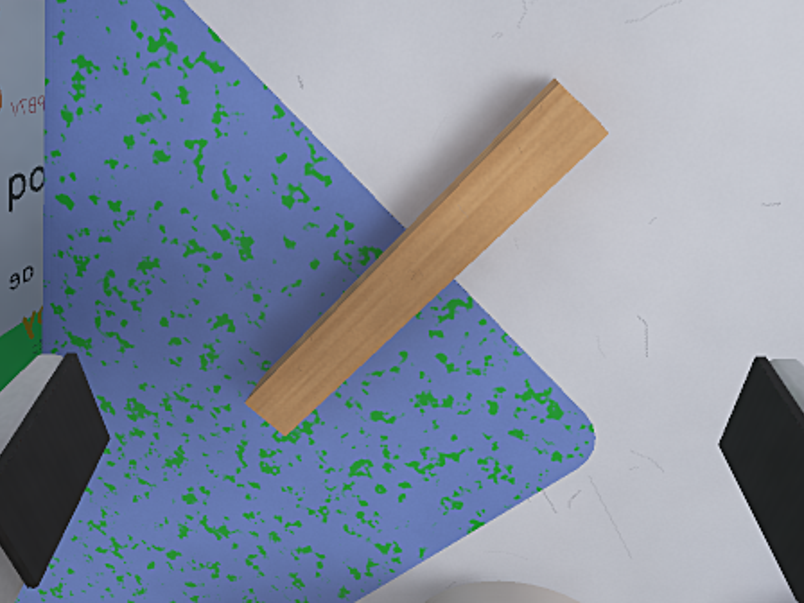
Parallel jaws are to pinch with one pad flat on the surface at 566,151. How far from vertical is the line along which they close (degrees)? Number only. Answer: 0
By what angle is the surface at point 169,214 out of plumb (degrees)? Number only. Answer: 90
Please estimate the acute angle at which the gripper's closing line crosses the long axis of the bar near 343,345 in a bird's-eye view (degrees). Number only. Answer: 48
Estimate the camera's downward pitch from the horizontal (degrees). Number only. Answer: 64
